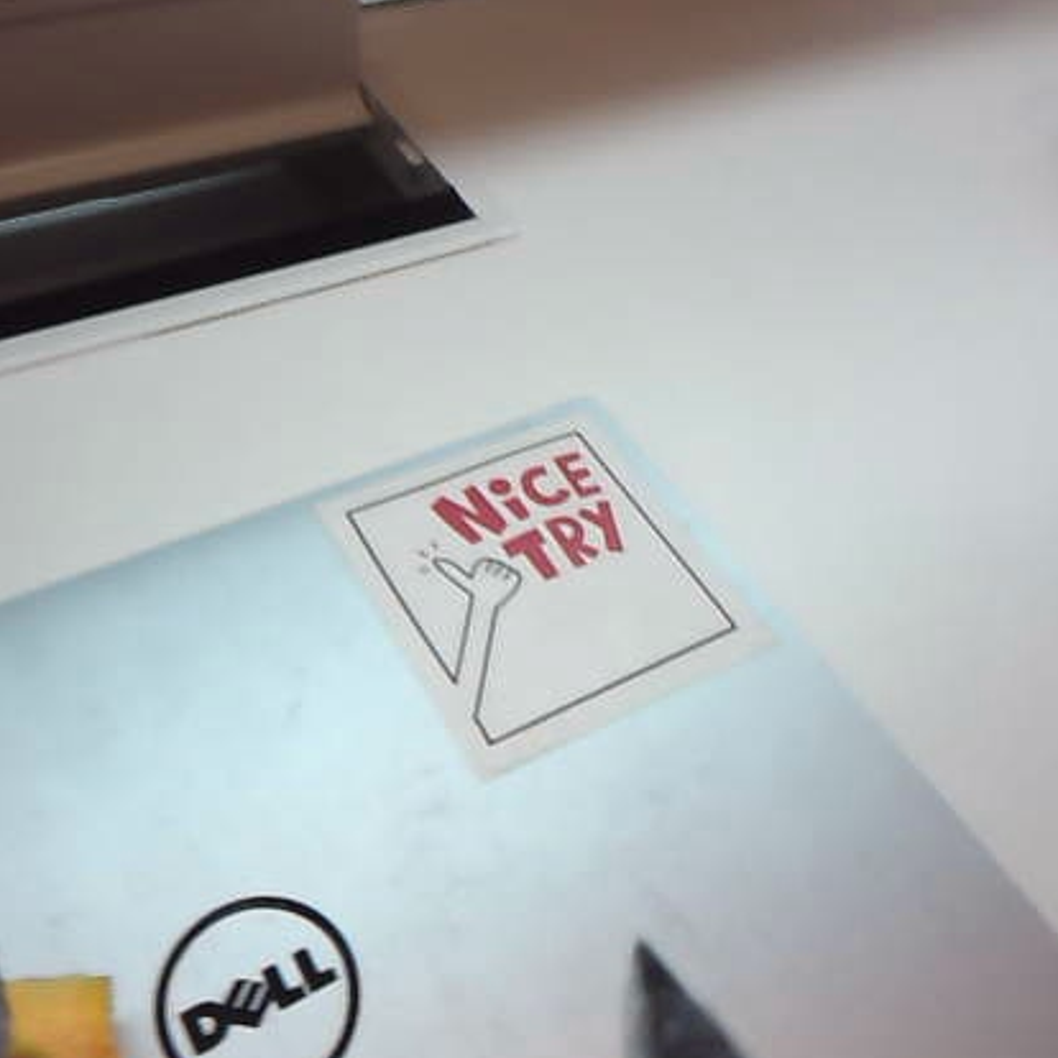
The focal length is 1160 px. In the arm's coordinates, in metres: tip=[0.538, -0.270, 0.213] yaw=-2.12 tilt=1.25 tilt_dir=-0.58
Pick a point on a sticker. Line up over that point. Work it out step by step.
Sticker: pixel (548, 599)
Where the gripper would land: below the picture
Offset right in the picture ≈ 0.052 m
Offset up in the picture ≈ 0.151 m
Picture right, in the arm's axes = (cos(yaw), sin(yaw)) = (cos(-2.12), sin(-2.12)) = (-0.522, -0.853)
Picture up, in the arm's axes = (-sin(yaw), cos(yaw)) = (0.853, -0.522)
Move = offset right × picture right + offset up × picture up = 0.052 × (-0.522, -0.853) + 0.151 × (0.853, -0.522) = (0.102, -0.123) m
Goal = tip + move = (0.538, -0.270) + (0.102, -0.123) = (0.640, -0.393) m
Distance to move = √(0.102² + (-0.123)²) = 0.160 m
Lined up before moving (within 0.02 m)? 0.160 ≥ 0.02, so no
